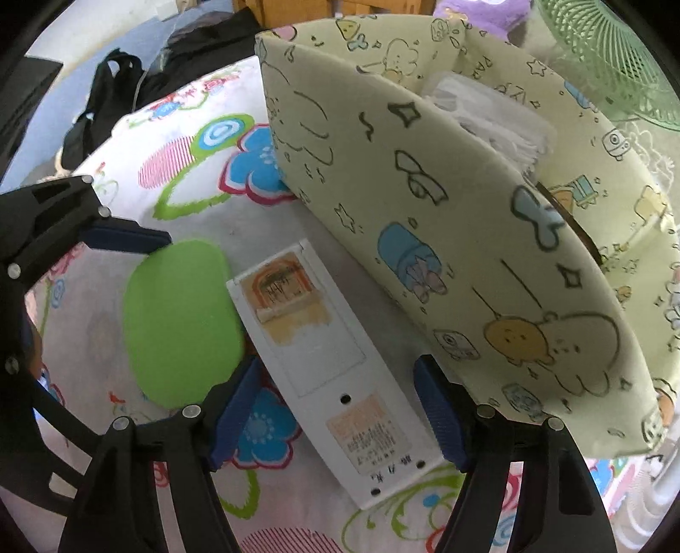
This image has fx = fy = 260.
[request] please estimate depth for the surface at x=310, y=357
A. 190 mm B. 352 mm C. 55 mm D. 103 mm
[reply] D
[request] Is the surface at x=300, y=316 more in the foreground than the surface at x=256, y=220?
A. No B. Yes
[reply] B
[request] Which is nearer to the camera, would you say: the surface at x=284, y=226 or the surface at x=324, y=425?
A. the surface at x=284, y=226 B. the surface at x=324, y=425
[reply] B
